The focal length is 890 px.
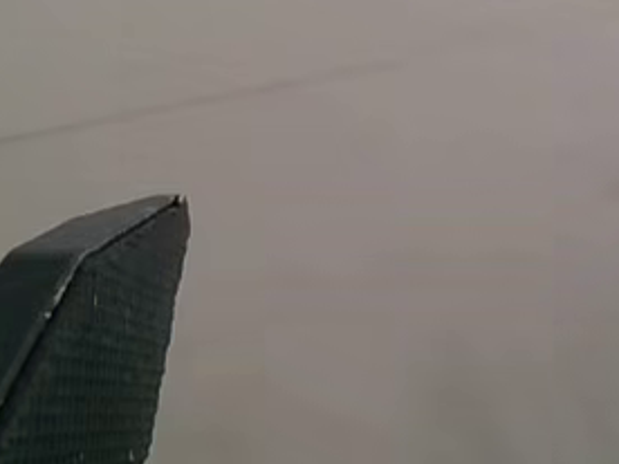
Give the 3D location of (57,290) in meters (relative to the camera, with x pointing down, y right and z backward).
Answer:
(0.005, -0.020, -0.075)

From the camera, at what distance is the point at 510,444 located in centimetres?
18.6

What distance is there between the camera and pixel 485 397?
0.196 meters

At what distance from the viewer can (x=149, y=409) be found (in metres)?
0.094

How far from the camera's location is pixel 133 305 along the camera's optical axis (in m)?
0.089

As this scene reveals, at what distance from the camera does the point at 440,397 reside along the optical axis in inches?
7.69

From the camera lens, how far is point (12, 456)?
6.6 centimetres

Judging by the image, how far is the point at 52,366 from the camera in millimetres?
71

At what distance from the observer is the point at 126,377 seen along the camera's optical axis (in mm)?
87

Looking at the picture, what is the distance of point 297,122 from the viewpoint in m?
0.291

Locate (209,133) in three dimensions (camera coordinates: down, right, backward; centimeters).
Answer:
(-3.1, -3.1, -28.2)
